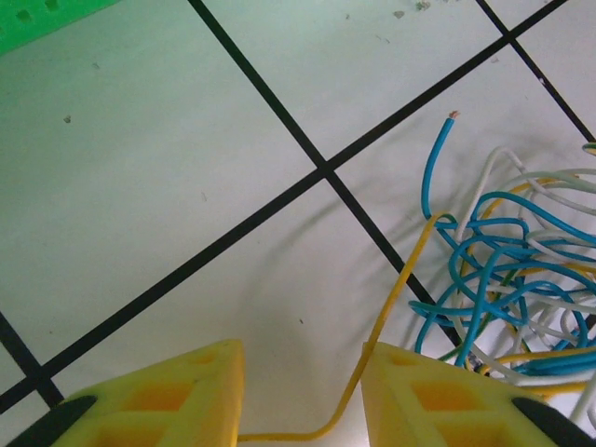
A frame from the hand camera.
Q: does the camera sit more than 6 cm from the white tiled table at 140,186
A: yes
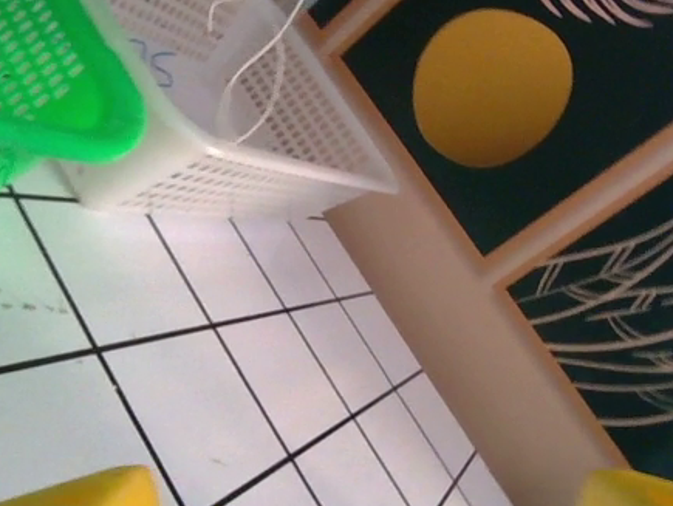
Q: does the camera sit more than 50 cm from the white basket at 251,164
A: no
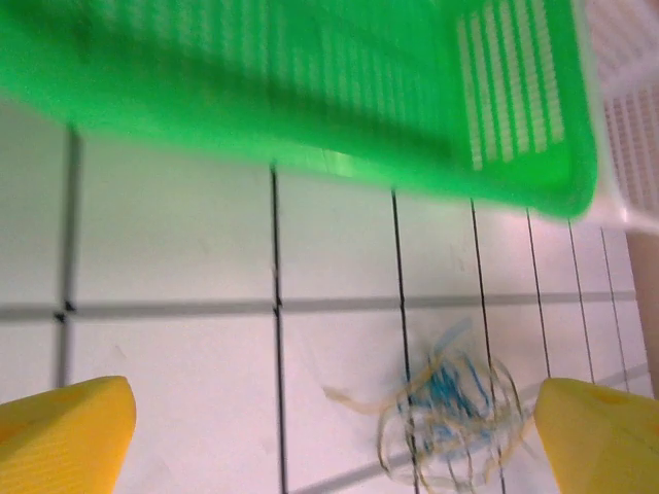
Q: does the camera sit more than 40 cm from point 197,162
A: no
